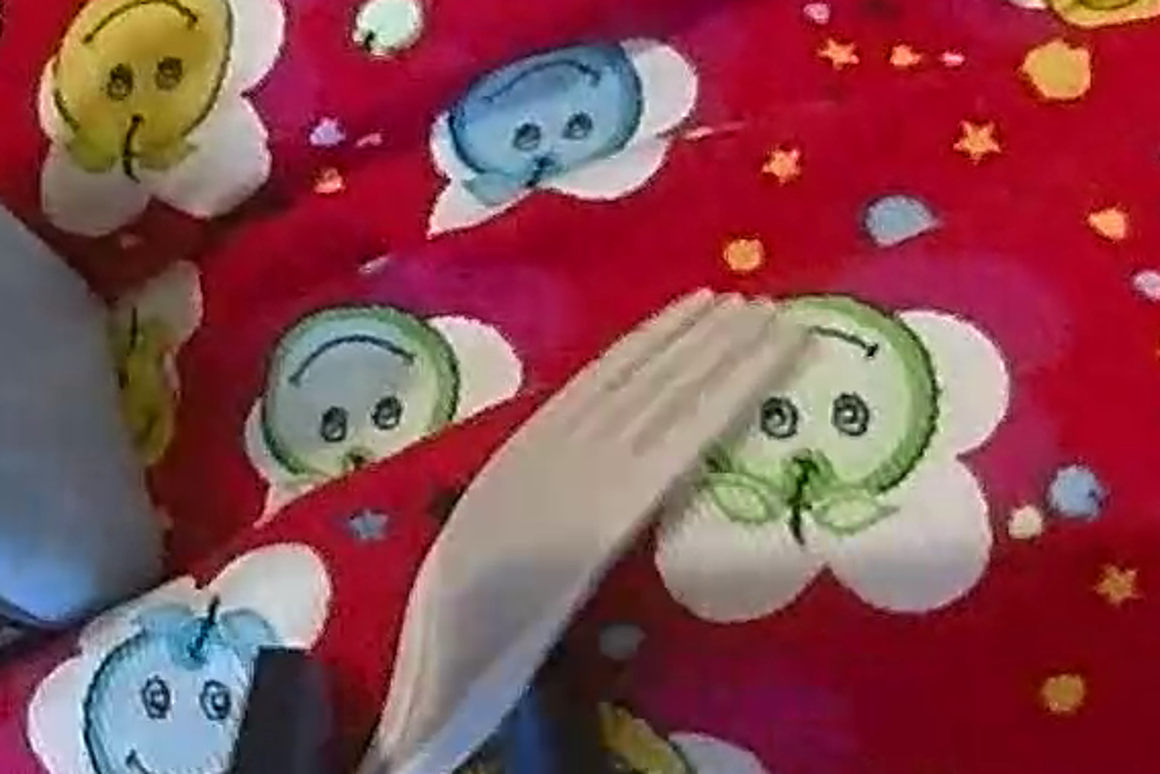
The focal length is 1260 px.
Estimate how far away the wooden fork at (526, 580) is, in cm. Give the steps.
True size ≈ 1.6 cm
Opposite edges: (450, 516), (570, 618)
Apparent size = sqrt((570 - 450)^2 + (618 - 516)^2) = 157 px
Depth = focal length * true size / apparent size = 1260 * 1.6 / 157 = 12.8 cm
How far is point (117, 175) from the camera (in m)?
0.16
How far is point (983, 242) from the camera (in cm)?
12.6
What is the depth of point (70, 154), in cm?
16.2
